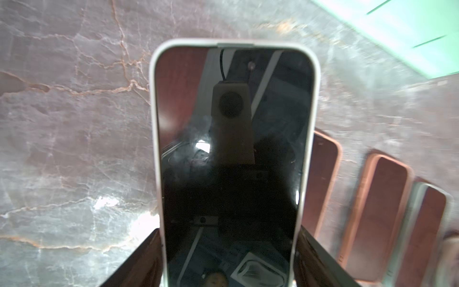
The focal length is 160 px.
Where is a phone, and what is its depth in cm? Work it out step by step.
Pixel: (217, 128)
Edges: (154, 162), (309, 162)
Size in the image = 309 − 154 = 155 px
Physical size ≈ 7.4 cm
Distance = focal length × physical size ÷ size in the image = 160 × 7.4 ÷ 155 = 7.6 cm
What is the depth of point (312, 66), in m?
0.069
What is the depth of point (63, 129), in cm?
11.9
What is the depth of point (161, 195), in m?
0.079
